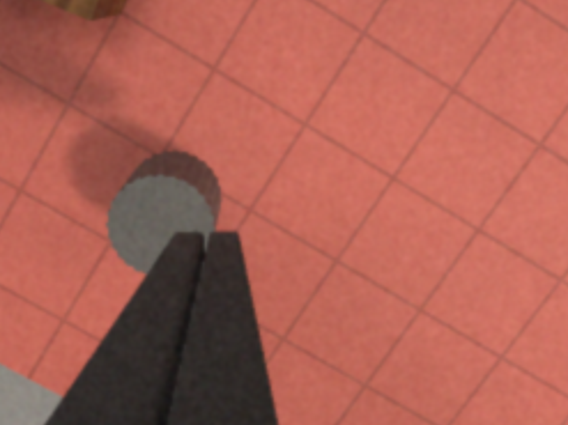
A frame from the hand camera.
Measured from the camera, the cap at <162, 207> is one hundred seventy-six millimetres away.
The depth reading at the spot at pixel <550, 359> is two hundred twenty-two millimetres.
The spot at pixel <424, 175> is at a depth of two hundred two millimetres.
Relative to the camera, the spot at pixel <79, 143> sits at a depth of one hundred ninety-seven millimetres.
